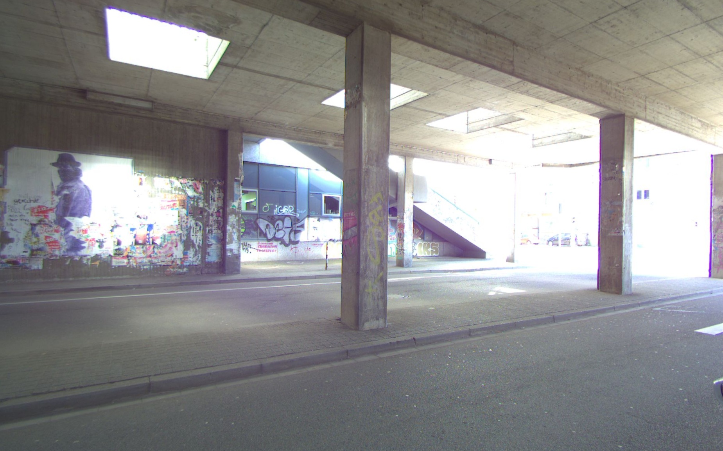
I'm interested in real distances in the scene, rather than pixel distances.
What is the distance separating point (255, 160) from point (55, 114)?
718 centimetres

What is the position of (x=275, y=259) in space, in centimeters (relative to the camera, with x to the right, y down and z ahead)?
(-368, 139, 1638)

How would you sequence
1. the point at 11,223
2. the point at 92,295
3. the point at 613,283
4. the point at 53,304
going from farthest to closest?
1. the point at 11,223
2. the point at 613,283
3. the point at 92,295
4. the point at 53,304

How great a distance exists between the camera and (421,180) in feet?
56.4

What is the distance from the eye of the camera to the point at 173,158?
11.5m

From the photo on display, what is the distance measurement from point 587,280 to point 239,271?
10692 millimetres

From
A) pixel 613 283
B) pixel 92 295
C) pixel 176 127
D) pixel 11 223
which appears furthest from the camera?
pixel 176 127

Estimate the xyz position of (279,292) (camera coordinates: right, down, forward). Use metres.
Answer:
(-1.90, 1.50, 8.86)

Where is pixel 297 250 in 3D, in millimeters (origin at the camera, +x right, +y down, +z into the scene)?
(-2910, 1073, 17380)

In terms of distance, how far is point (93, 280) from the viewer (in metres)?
9.93

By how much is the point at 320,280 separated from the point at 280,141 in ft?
26.4

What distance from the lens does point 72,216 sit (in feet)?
33.7

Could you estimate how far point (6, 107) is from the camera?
9.57 metres

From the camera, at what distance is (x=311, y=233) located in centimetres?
1772

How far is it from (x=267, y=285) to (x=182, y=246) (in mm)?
3561

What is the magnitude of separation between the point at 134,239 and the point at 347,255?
8.53 m

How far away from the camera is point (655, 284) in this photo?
33.2 feet

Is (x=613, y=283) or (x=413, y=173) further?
(x=413, y=173)

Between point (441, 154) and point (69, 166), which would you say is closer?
point (69, 166)

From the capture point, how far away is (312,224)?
699 inches

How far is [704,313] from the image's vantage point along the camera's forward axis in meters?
7.08

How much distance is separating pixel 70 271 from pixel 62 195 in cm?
196

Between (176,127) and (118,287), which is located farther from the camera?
(176,127)
